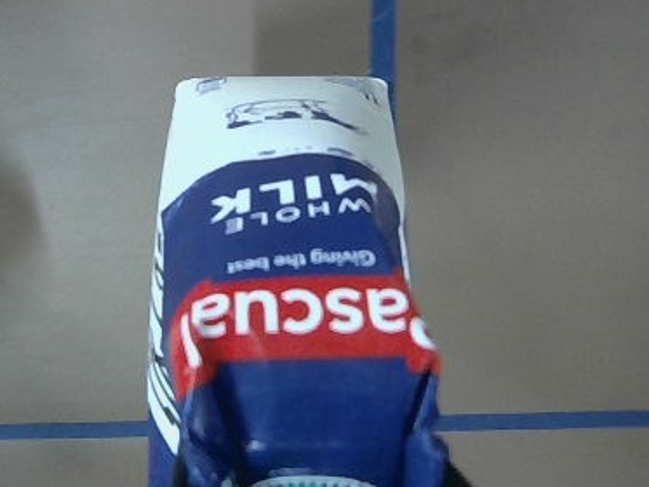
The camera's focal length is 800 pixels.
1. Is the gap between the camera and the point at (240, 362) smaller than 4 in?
no
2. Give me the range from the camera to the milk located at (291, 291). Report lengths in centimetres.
I'd say 14.2 cm.
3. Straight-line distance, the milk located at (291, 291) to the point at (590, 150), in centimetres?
About 25.0 cm.
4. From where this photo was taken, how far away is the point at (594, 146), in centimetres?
About 35.5 cm.
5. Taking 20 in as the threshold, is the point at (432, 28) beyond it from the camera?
no
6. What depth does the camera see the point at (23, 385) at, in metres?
Roughly 0.405 m.
